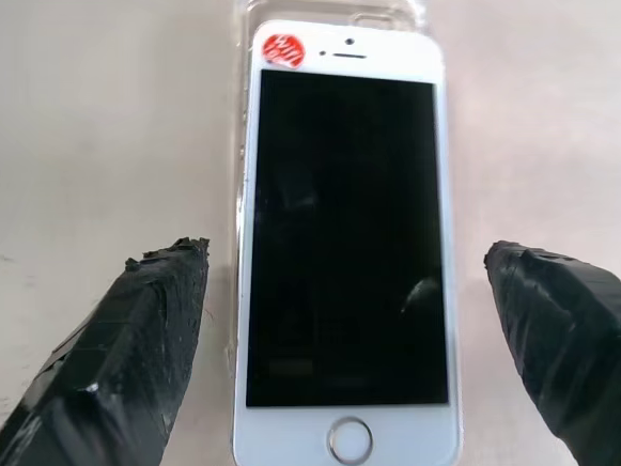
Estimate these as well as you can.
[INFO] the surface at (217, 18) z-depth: 12.3cm
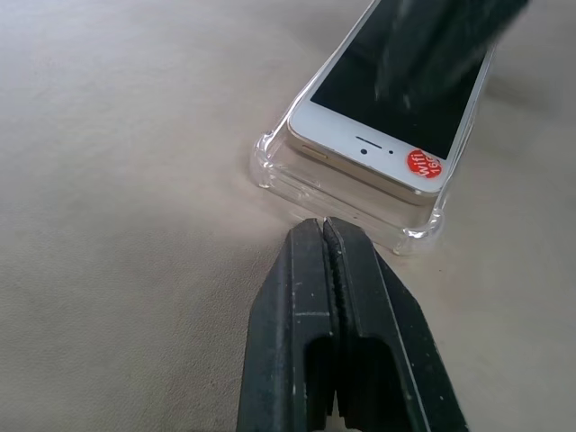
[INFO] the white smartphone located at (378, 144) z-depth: 11.2cm
